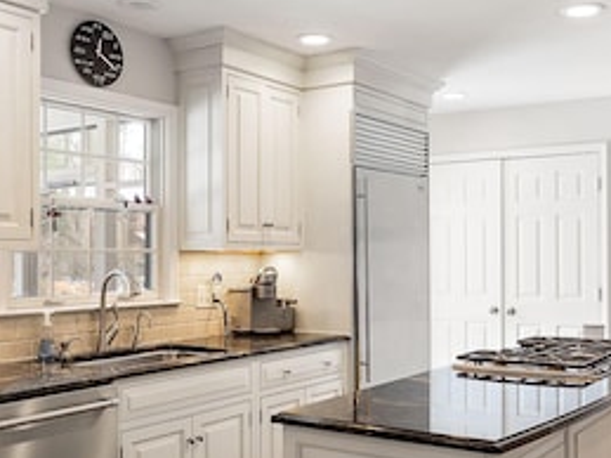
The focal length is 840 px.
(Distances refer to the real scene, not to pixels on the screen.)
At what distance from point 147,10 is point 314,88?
1169mm

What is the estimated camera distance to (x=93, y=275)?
398cm

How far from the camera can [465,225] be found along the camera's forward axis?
6294 mm

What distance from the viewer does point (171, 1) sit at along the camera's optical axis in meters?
3.63

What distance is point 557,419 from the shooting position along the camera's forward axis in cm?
219

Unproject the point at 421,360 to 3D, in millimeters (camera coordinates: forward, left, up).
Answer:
(5087, -712, -805)

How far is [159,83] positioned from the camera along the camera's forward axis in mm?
4265

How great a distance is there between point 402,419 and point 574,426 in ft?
1.91

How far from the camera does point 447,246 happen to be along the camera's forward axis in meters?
6.38

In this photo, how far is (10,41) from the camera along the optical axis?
3126 millimetres

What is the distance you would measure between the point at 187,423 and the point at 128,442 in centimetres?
32

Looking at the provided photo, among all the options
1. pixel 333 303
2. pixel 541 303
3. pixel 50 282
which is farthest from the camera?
pixel 541 303

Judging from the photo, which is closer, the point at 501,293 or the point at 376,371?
the point at 376,371

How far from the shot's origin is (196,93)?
4.26 metres

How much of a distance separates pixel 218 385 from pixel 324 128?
166 cm

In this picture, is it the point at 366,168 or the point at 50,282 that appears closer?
the point at 50,282

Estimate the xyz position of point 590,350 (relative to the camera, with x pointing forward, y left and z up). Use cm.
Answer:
(345, -120, -51)

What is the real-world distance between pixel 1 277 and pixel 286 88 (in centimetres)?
186

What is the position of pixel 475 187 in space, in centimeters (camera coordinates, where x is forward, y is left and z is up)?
(626, -128, 31)

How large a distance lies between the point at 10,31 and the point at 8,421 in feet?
4.62

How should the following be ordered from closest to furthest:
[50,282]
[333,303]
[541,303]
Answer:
[50,282]
[333,303]
[541,303]

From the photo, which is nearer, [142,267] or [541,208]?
[142,267]

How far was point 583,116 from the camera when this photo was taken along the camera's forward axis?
581 centimetres
